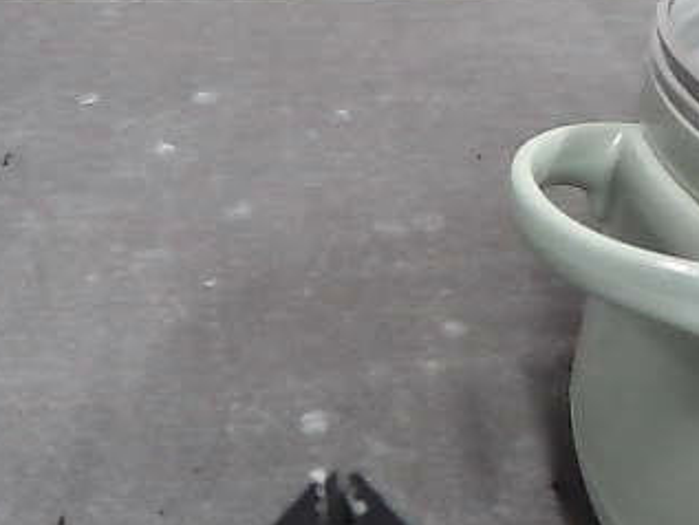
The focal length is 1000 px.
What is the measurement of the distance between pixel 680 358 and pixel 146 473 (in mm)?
169

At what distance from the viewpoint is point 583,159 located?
0.752ft

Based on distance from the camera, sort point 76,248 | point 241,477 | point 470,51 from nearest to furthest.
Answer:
point 241,477, point 76,248, point 470,51

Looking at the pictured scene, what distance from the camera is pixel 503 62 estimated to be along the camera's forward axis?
2.019 ft

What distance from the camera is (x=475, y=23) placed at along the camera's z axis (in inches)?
26.94

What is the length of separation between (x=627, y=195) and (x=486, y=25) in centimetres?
48.6

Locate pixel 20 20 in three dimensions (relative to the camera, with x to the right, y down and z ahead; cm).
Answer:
(-22.3, -16.4, 68.9)

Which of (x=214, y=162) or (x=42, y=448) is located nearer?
(x=42, y=448)

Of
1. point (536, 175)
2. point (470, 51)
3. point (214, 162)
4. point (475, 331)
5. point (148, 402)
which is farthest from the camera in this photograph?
point (470, 51)

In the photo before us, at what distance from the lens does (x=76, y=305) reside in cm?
38.6

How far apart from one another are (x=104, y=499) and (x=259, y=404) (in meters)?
0.062

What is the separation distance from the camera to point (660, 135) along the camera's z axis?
20.9cm

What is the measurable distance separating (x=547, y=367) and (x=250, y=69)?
32.8cm

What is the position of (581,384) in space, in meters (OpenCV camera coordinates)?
(0.064, 0.034, 0.274)

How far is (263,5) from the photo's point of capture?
71.7 cm

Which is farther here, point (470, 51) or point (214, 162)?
point (470, 51)

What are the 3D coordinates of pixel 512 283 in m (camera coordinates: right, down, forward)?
(0.065, 0.008, 0.399)

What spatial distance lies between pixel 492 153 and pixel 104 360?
0.772ft

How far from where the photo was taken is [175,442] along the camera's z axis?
12.49 inches

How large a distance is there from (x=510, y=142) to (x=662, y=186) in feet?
1.040

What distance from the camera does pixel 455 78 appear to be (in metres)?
0.594

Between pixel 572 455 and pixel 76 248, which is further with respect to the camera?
pixel 76 248

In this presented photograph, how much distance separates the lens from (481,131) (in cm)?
52.9
